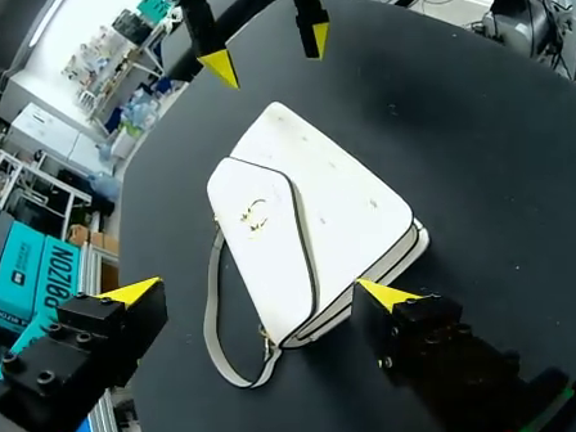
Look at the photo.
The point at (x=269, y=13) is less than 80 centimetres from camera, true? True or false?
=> True
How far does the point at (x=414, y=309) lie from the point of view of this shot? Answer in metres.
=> 0.077 metres
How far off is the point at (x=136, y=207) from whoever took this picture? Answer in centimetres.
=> 54.8 centimetres
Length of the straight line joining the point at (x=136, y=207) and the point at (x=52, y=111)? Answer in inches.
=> 182.3 inches
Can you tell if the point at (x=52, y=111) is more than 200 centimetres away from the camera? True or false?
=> True
